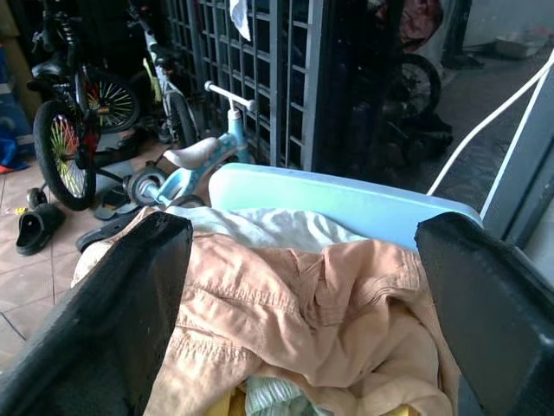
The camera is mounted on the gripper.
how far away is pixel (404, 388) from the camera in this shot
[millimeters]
273 mm
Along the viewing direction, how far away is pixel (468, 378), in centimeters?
8.1 cm
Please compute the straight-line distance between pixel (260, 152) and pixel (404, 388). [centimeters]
123.4 cm
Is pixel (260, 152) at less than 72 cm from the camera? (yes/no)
no
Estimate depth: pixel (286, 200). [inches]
18.7 in
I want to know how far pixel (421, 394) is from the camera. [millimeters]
269 mm
